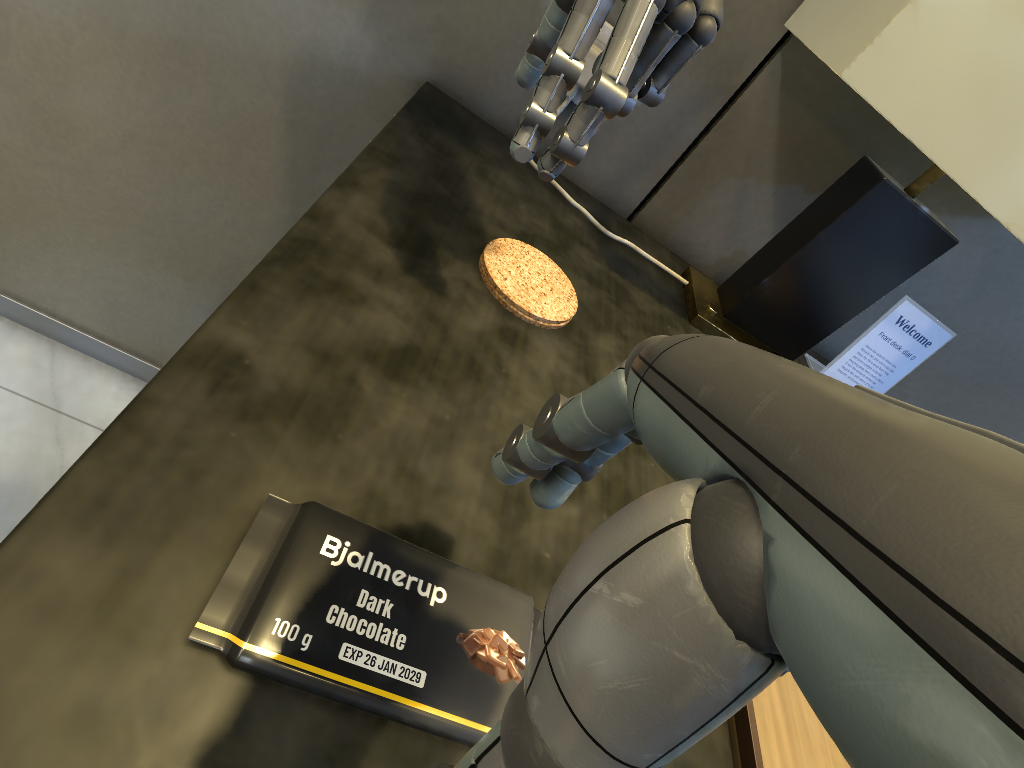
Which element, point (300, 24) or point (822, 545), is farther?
point (300, 24)

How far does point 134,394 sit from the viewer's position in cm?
107.9

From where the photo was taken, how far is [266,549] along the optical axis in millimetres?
245

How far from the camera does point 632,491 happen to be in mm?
414

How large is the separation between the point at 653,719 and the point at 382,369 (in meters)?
0.293

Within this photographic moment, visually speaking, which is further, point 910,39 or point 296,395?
point 910,39

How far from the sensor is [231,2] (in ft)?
2.079

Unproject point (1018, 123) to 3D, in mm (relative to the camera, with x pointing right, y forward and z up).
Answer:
(394, 430, 203)

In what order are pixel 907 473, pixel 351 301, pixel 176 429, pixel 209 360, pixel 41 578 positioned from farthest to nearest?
pixel 351 301, pixel 209 360, pixel 176 429, pixel 41 578, pixel 907 473

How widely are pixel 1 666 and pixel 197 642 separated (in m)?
0.057

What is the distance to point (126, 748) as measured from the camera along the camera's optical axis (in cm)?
19.0

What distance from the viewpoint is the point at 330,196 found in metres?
0.428

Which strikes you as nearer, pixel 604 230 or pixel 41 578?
pixel 41 578

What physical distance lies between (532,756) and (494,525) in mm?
228

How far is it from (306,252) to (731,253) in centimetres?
58.6

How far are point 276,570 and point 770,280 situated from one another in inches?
23.31

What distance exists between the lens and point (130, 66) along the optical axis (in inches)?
27.49

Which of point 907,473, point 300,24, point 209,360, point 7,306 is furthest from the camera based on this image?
point 7,306

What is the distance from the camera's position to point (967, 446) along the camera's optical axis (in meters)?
0.069

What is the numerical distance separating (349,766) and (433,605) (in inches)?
2.75

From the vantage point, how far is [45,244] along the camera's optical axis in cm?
91.2

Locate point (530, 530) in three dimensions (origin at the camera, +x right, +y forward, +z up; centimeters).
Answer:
(1.1, 34.0, -9.0)

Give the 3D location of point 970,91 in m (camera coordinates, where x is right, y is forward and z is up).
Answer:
(0.349, 0.420, 0.222)
